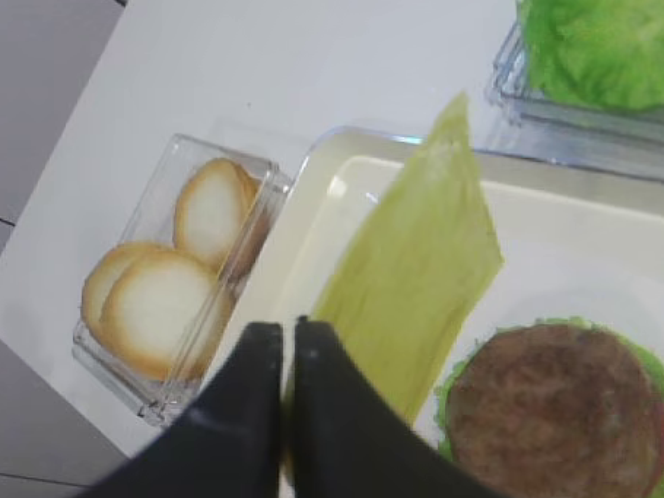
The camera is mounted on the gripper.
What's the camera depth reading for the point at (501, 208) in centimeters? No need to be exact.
42 cm
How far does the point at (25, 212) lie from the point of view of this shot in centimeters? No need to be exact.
80 cm
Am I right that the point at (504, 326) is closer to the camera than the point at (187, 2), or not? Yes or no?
yes
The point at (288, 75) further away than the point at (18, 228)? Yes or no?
no
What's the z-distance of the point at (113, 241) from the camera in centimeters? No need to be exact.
67 cm
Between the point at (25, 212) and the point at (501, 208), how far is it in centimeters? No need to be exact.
59 cm
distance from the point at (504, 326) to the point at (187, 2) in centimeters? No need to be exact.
52 cm
